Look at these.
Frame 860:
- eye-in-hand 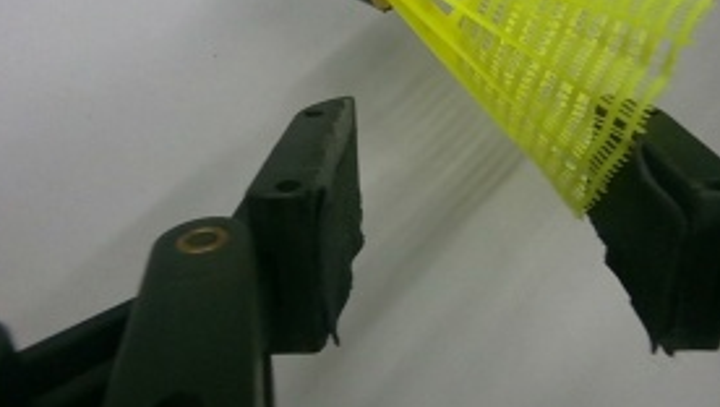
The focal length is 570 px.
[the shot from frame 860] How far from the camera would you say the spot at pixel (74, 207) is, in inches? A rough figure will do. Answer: It's roughly 6 inches from the lens.
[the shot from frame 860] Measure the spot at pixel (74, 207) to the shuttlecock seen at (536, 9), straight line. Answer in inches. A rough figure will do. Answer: About 5 inches, straight-line.
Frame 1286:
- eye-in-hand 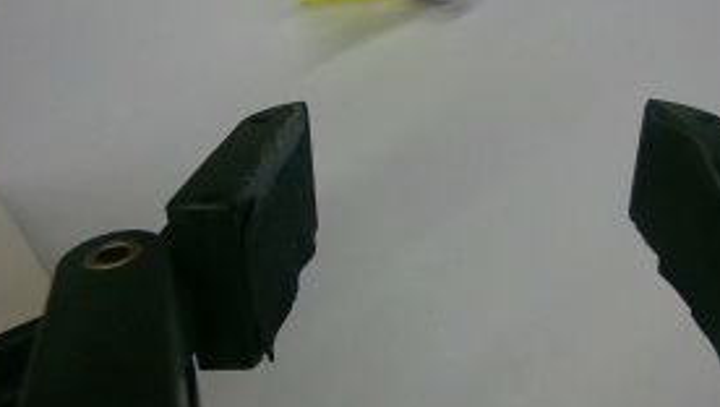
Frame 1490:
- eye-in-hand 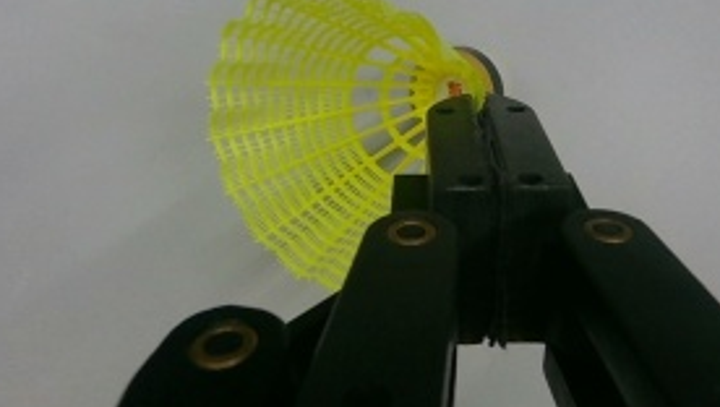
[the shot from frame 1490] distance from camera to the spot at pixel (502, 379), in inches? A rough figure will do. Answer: 7 inches.
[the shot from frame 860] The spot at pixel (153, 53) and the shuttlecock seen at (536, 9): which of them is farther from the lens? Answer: The spot at pixel (153, 53) is more distant.
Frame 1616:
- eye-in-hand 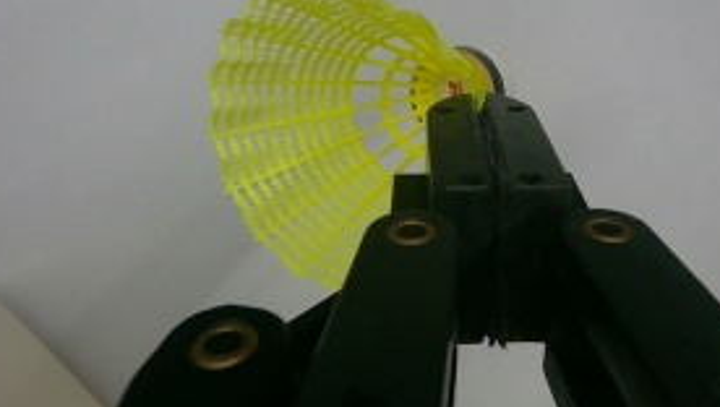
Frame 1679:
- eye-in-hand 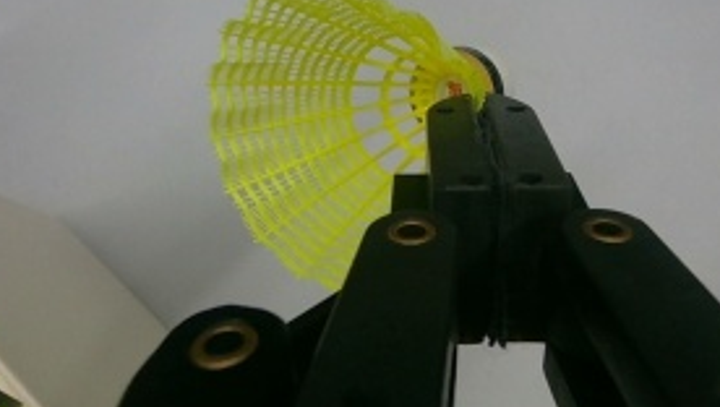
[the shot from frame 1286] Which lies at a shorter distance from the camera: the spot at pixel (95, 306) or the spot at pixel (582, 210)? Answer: Pretty sure it's the spot at pixel (95, 306).
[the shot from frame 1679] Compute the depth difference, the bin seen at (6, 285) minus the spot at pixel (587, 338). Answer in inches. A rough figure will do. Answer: Around 4 inches deeper.
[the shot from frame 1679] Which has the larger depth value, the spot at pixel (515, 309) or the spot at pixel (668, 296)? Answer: The spot at pixel (515, 309) is the farther one.
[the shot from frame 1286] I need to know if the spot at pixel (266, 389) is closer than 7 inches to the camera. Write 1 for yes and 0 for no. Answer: 0
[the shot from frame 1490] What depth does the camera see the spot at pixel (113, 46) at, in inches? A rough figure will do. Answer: I'd say 7 inches.
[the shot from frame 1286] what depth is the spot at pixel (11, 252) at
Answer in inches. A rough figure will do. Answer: Maybe 9 inches.
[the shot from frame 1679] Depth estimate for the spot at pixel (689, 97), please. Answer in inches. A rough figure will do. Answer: The camera is 11 inches from the spot at pixel (689, 97).
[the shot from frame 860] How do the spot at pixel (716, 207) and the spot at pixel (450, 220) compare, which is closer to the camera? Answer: The nearer one is the spot at pixel (716, 207).
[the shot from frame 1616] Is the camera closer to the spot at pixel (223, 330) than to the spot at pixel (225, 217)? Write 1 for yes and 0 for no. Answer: 1
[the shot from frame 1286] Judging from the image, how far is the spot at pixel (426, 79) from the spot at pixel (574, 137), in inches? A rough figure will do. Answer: Around 3 inches, point to point.
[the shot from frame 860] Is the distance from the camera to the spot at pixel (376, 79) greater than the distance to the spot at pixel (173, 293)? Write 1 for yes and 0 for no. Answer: 1
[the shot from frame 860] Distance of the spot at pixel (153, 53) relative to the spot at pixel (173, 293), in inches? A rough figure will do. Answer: Roughly 4 inches.
